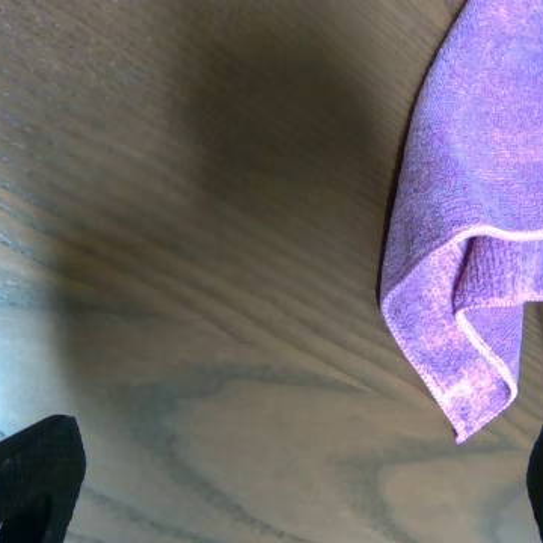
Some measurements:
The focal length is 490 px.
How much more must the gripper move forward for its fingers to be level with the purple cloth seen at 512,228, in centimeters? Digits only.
14.1

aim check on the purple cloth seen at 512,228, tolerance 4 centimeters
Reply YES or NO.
NO

